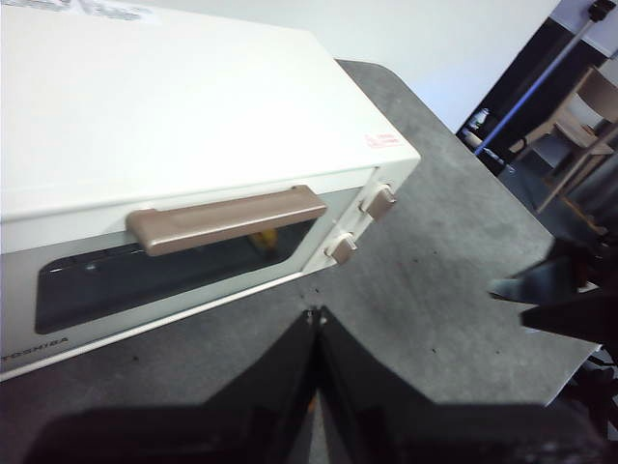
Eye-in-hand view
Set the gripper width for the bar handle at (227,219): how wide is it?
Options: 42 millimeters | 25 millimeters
25 millimeters

